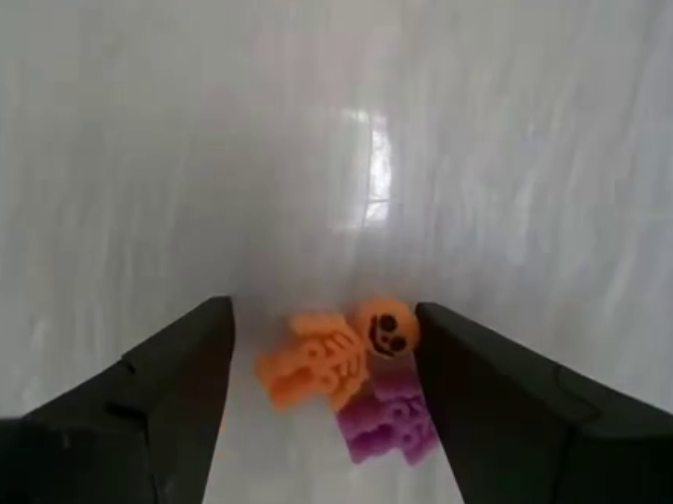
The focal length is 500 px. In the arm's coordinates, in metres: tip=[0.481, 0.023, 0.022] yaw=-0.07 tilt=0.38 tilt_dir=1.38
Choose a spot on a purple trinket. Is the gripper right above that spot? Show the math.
Purple trinket: at (387, 422)
Where the gripper would land: (323, 321)
Error right in the image ≈ 0.013 m
Error up in the image ≈ -0.021 m
Image right, in the arm's axes = (cos(yaw), sin(yaw)) = (cos(-0.07), sin(-0.07)) = (0.998, -0.070)
Image up, in the arm's axes = (-sin(yaw), cos(yaw)) = (0.070, 0.998)
Move = error right × image right + error up × image up = 0.013 × (0.998, -0.070) + (-0.021) × (0.070, 0.998) = (0.012, -0.022) m
Target = tip + move = (0.481, 0.023) + (0.012, -0.022) = (0.493, 0.001) m
Length of the move = √(0.012² + (-0.022)²) = 0.025 m
Lined up (within 0.02 m)? 0.025 ≥ 0.02, so no
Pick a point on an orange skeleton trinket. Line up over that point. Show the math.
Orange skeleton trinket: at (330, 360)
Where the gripper would land: (323, 321)
Error right in the image ≈ -0.001 m
Error up in the image ≈ -0.007 m
Image right, in the arm's axes = (cos(yaw), sin(yaw)) = (cos(-0.07), sin(-0.07)) = (0.998, -0.070)
Image up, in the arm's axes = (-sin(yaw), cos(yaw)) = (0.070, 0.998)
Move = error right × image right + error up × image up = -0.001 × (0.998, -0.070) + (-0.007) × (0.070, 0.998) = (-0.001, -0.007) m
Target = tip + move = (0.481, 0.023) + (-0.001, -0.007) = (0.480, 0.016) m
Length of the move = √((-0.001)² + (-0.007)²) = 0.007 m
Lined up to begin with (within 0.02 m)? 0.007 < 0.02, so yes
